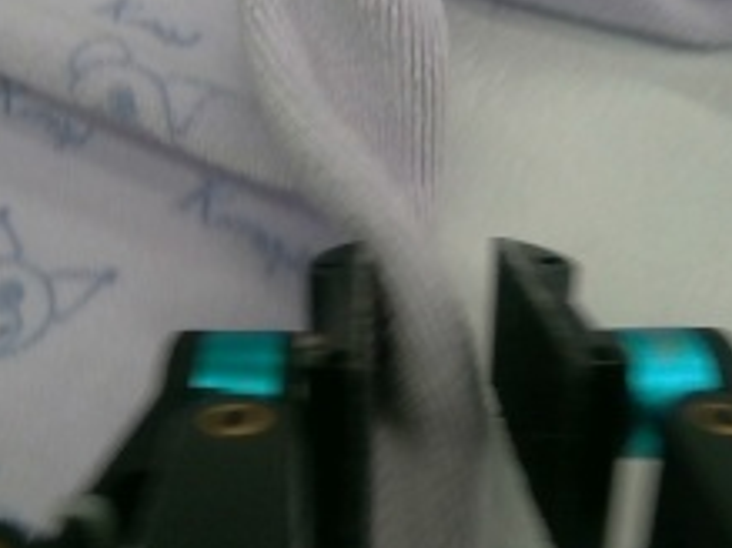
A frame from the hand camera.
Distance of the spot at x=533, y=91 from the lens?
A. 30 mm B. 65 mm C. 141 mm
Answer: C.
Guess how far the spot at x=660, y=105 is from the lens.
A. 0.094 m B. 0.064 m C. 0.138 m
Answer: C.
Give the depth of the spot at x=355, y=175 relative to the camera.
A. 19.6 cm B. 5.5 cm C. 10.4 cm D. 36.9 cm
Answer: C.
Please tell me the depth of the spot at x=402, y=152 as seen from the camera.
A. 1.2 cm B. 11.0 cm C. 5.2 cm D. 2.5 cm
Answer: B.
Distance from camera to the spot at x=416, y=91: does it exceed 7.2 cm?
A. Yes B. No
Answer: A.
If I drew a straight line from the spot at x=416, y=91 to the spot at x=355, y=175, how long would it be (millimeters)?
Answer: 18 mm
